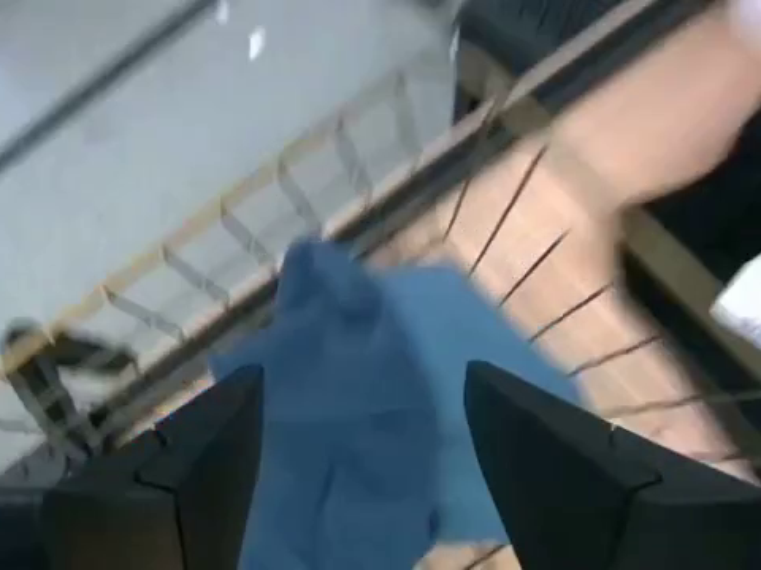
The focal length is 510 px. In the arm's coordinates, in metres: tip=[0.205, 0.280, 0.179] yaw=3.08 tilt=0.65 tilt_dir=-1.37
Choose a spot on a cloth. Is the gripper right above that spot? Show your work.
Cloth: at (370, 491)
Spot straight below the gripper: (389, 405)
Offset right in the image ≈ -0.011 m
Offset up in the image ≈ -0.035 m
Image right, in the arm's axes = (cos(yaw), sin(yaw)) = (cos(3.08), sin(3.08)) = (-0.998, 0.062)
Image up, in the arm's axes = (-sin(yaw), cos(yaw)) = (-0.062, -0.998)
Move = offset right * image right + offset up * image up = -0.011 * (-0.998, 0.062) + (-0.035) * (-0.062, -0.998) = (0.013, 0.034) m
Target = tip + move = (0.205, 0.280) + (0.013, 0.034) = (0.218, 0.314) m
Distance to move = sqrt(0.013^2 + 0.034^2) = 0.036 m
Lined up (within 0.02 m)? 0.036 >= 0.02, so no
